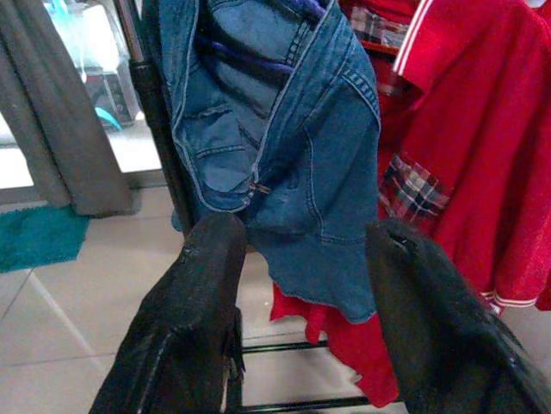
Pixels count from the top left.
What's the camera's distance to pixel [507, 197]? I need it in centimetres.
About 33.4cm.
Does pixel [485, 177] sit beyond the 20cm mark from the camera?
Yes.
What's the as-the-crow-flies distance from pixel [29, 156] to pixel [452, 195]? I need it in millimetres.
About 1245mm.
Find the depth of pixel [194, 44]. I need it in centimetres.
About 35.1cm.
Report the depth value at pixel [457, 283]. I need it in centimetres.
About 6.7cm.
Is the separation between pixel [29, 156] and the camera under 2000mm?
Yes.
